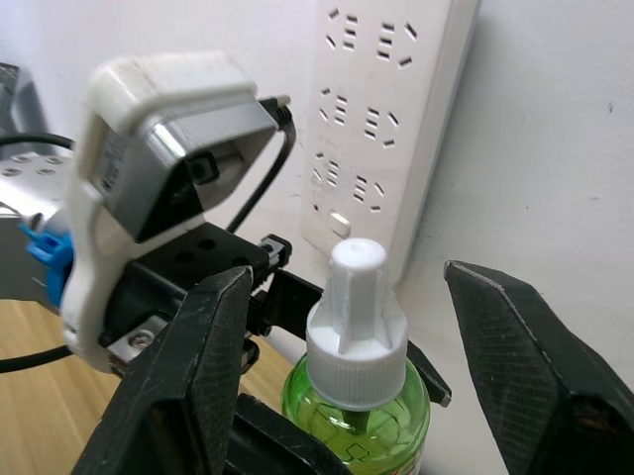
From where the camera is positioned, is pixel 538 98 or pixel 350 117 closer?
pixel 538 98

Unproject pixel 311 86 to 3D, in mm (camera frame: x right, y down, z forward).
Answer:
(-4, -92, 239)

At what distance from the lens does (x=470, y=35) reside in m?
0.185

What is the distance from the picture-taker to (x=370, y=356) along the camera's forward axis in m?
0.095

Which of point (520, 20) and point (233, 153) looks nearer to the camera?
point (233, 153)

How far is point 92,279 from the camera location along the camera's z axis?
0.123 meters

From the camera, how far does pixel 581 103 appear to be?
0.175 m

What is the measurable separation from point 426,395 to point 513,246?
130 millimetres

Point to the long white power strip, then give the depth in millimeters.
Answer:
[386,119], 208 millimeters

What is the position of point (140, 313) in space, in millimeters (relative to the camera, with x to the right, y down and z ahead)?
(-59, 26, 128)

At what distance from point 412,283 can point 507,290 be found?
0.198 metres

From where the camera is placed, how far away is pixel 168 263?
13.6 centimetres

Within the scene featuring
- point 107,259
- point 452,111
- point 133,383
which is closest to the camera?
point 133,383

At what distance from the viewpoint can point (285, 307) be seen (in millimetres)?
169

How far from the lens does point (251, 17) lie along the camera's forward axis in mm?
293

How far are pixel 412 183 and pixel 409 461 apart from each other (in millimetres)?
141

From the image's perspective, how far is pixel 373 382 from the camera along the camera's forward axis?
9.9 cm

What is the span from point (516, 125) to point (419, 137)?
0.049m
